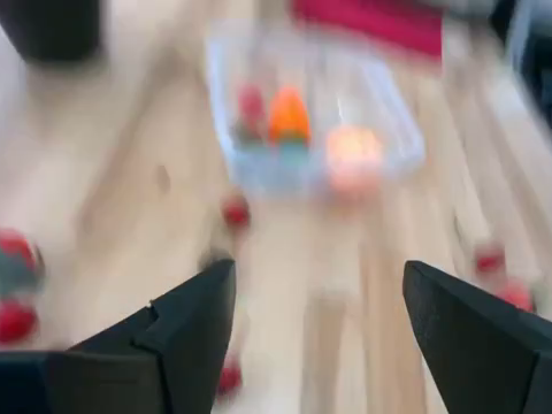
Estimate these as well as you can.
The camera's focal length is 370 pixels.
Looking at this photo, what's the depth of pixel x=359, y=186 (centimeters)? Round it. About 32 centimetres.
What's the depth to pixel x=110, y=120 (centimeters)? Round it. About 31 centimetres.
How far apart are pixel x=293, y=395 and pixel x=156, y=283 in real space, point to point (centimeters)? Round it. About 11 centimetres.
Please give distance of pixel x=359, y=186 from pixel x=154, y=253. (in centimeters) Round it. About 17 centimetres.
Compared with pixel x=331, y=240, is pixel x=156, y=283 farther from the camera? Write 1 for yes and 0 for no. 0
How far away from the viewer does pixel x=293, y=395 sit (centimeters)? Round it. About 22 centimetres.
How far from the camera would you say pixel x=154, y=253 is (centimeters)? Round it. About 25 centimetres.
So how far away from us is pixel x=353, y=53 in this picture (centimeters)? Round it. About 42 centimetres.
